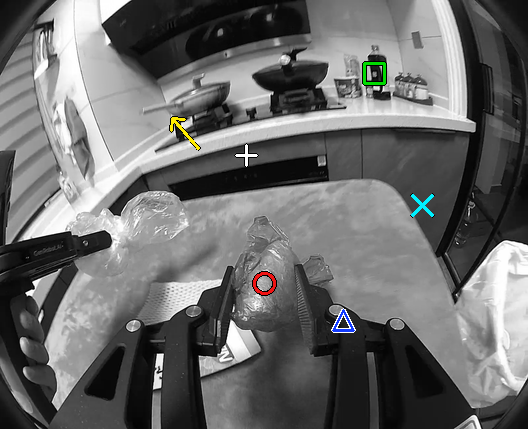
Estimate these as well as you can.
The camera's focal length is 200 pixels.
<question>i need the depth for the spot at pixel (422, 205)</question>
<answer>66.3 centimetres</answer>
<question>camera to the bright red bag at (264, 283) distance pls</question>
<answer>10.2 centimetres</answer>
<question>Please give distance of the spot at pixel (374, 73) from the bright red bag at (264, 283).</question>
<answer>96.0 centimetres</answer>
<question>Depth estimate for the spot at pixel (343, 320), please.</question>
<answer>6.7 centimetres</answer>
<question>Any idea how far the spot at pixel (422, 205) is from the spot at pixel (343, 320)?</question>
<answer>86.5 centimetres</answer>
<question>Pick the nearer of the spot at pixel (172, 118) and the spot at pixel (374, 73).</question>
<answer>the spot at pixel (374, 73)</answer>
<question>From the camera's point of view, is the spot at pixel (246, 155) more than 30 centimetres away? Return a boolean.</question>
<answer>true</answer>
